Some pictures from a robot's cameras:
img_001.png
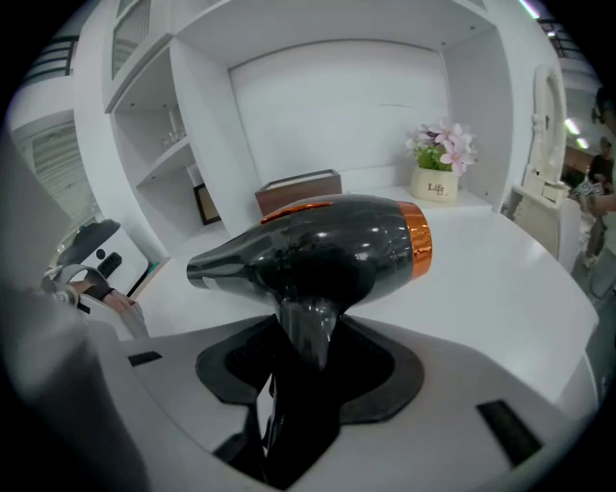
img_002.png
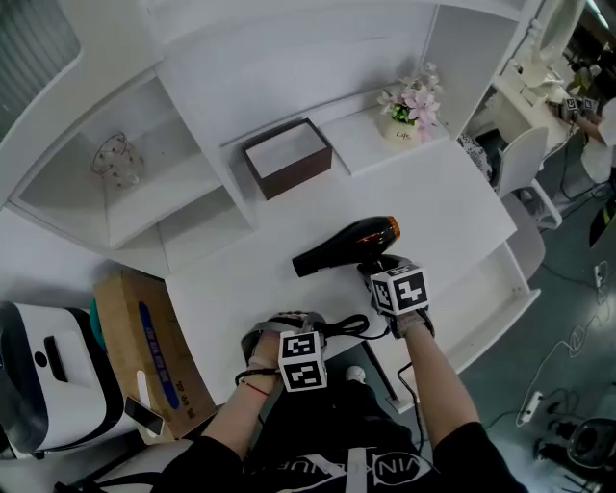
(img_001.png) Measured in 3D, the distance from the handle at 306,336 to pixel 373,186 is 19.2 inches.
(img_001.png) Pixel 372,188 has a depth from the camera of 16.8 inches.
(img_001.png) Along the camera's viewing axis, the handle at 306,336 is 3.1 inches out.
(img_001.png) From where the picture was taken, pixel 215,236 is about 15.6 inches away.
